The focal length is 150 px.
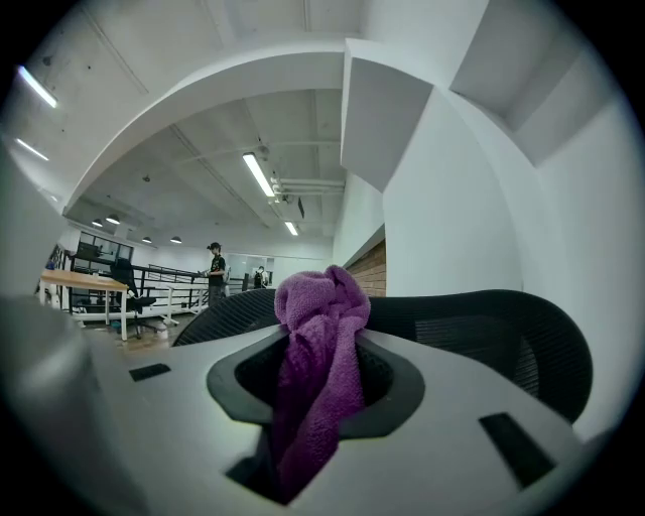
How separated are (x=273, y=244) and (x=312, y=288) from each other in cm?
473.3

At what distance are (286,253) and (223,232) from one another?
2.194 meters

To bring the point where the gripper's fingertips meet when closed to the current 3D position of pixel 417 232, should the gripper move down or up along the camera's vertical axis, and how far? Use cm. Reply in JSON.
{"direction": "up", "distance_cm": 10.5}

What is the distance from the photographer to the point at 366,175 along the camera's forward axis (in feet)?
1.741

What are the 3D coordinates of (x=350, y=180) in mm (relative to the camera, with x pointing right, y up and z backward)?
(386, 950, -1805)

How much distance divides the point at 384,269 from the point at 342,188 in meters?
1.948

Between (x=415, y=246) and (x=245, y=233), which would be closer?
(x=415, y=246)

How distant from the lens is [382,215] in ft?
2.257

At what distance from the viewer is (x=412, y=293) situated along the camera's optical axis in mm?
316

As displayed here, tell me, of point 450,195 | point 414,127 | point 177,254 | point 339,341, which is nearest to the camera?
point 339,341

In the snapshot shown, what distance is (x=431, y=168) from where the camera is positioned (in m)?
0.234

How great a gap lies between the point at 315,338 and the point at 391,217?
18.76 inches

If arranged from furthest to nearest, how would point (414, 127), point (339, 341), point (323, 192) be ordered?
1. point (323, 192)
2. point (414, 127)
3. point (339, 341)

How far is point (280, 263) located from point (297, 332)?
4700 mm

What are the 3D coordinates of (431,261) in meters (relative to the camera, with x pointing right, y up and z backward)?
(0.212, -0.011, -0.251)

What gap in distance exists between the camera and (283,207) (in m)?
3.424

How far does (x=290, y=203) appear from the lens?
126.71 inches

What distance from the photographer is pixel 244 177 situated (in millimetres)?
2838

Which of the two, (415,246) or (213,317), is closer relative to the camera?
(213,317)

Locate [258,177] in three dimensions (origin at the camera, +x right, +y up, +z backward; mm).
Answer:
(-1058, 1345, -2370)

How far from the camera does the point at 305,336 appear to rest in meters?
0.086

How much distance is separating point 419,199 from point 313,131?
219.3cm

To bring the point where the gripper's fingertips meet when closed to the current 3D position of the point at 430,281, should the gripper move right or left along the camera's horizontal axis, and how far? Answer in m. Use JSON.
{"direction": "right", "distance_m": 0.217}

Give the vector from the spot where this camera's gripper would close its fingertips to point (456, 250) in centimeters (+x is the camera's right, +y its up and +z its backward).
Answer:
(21.5, 6.1, -8.1)

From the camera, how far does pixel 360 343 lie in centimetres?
8.2

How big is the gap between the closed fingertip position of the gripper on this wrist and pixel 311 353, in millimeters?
23

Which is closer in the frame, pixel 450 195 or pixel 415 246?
pixel 450 195
